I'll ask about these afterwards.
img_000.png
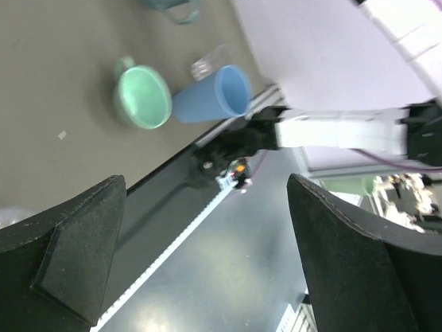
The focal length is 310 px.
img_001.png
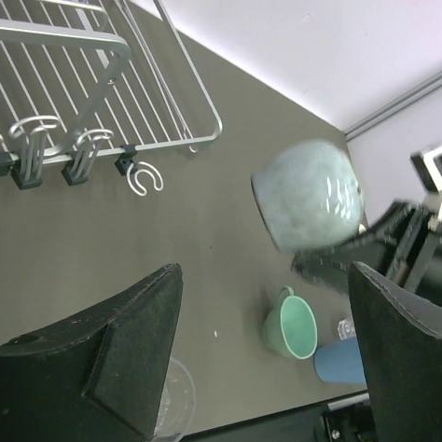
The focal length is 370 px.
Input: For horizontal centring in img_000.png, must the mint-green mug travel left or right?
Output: right
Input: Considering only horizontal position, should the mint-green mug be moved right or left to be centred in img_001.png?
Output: left
